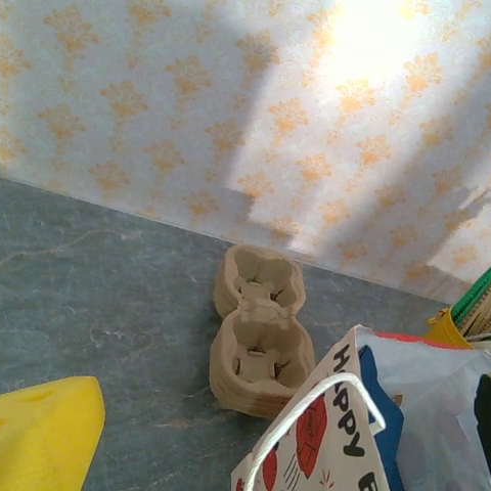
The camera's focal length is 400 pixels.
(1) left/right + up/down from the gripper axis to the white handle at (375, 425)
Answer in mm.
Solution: right: 45 mm, then down: 95 mm
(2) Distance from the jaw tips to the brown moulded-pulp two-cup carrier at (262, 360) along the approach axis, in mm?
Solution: 294 mm
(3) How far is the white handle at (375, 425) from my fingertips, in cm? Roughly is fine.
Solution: 13 cm
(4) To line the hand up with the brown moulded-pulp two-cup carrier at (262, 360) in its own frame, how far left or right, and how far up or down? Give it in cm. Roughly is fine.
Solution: left: 3 cm, then down: 25 cm
